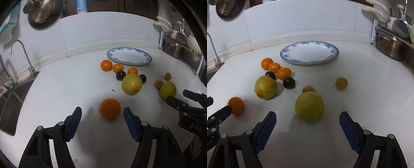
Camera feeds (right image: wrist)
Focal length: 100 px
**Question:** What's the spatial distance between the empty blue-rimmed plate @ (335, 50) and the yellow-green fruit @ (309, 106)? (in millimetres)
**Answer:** ~275 millimetres

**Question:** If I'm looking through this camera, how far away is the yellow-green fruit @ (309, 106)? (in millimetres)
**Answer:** ~132 millimetres

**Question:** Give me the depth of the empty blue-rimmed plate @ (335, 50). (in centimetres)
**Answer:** ~33.8 centimetres

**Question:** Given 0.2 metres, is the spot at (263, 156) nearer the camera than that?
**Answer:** yes

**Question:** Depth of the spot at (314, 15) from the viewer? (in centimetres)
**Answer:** ~38.6 centimetres

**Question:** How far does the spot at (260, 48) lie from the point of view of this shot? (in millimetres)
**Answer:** ~448 millimetres

